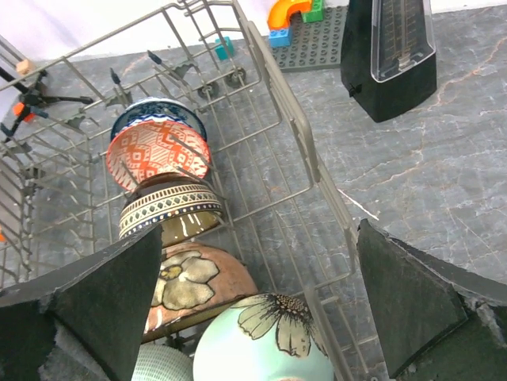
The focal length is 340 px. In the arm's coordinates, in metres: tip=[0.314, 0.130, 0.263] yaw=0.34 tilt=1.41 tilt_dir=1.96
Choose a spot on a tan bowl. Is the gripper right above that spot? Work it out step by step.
Tan bowl: pixel (204, 281)
Where the gripper would land: (331, 320)
Gap right in the picture ≈ -0.083 m
Gap up in the picture ≈ 0.014 m
Picture right, in the arm's axes = (cos(yaw), sin(yaw)) = (cos(0.34), sin(0.34)) = (0.943, 0.333)
Picture up, in the arm's axes = (-sin(yaw), cos(yaw)) = (-0.333, 0.943)
Move = gap right × picture right + gap up × picture up = -0.083 × (0.943, 0.333) + 0.014 × (-0.333, 0.943) = (-0.083, -0.014) m
Goal = tip + move = (0.314, 0.130) + (-0.083, -0.014) = (0.231, 0.116) m
Length of the move = √((-0.083)² + (-0.014)²) = 0.084 m
Lined up (within 0.02 m)? 0.084 ≥ 0.02, so no
